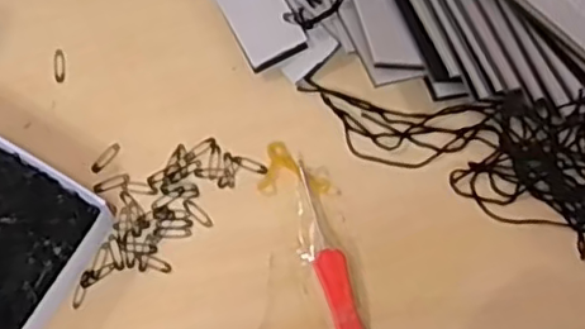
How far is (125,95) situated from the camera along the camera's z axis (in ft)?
1.30

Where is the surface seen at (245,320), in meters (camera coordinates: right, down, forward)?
(-0.024, 0.077, 0.362)

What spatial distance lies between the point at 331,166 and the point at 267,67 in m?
0.06

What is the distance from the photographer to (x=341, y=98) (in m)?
0.40

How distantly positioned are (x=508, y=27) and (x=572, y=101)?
0.05m

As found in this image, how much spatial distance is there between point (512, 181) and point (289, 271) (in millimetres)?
121

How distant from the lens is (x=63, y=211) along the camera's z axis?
0.36 meters

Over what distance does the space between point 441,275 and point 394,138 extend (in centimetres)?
7.4

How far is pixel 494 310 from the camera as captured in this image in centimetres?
36.8

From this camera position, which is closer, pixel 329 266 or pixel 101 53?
pixel 329 266

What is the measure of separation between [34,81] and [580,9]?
11.22 inches

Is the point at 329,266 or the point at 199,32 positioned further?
the point at 199,32

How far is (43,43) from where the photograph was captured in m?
0.40

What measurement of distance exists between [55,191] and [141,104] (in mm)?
67

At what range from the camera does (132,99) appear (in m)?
0.40

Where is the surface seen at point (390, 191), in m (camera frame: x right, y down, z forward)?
(0.049, 0.014, 0.382)

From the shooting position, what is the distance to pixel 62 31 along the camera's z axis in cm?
40.7

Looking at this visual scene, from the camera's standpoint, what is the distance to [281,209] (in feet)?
1.24

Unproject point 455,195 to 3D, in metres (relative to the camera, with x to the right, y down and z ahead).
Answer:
(0.081, 0.016, 0.384)

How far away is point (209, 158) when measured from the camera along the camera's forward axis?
38.7 cm
